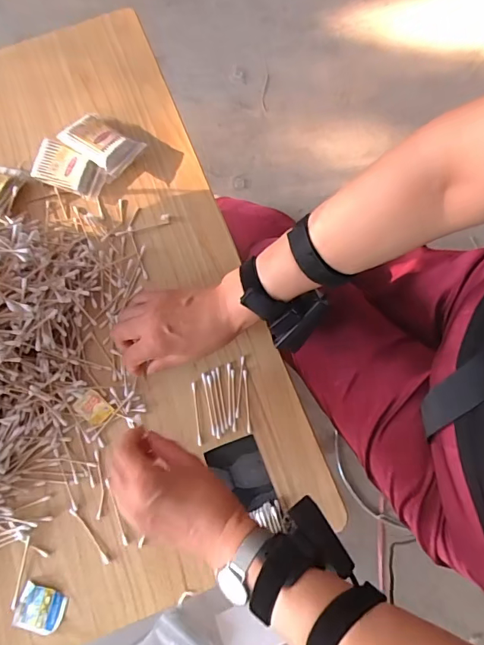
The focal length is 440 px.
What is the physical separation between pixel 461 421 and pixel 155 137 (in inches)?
20.63

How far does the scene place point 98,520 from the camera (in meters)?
0.493

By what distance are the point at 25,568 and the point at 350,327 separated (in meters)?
0.444

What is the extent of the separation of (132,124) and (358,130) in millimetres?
848

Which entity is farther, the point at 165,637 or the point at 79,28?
the point at 79,28

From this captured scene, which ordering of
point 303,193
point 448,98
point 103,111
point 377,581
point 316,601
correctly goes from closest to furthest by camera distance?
point 316,601 → point 103,111 → point 377,581 → point 303,193 → point 448,98

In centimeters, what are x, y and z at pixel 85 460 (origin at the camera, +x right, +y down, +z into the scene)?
(-17.8, 15.7, 50.6)

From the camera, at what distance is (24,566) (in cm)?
48.6

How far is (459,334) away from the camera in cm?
41.1

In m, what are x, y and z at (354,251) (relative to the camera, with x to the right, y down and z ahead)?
(0.100, -0.063, 0.382)

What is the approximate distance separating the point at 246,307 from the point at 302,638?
269mm

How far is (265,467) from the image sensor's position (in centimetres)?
50.2

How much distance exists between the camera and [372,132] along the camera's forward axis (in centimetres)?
125.1

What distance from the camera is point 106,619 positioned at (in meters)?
0.471

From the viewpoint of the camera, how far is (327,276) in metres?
0.401

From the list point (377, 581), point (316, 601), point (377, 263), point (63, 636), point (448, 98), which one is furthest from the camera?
point (448, 98)

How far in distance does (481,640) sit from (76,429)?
951mm

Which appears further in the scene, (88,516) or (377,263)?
(88,516)

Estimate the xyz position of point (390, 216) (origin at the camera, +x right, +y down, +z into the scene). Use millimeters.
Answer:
(123, -88, 357)

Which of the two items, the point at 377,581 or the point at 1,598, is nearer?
the point at 1,598

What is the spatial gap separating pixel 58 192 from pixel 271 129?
908 mm

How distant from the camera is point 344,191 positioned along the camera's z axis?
0.369 meters

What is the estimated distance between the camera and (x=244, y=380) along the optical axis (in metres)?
0.523
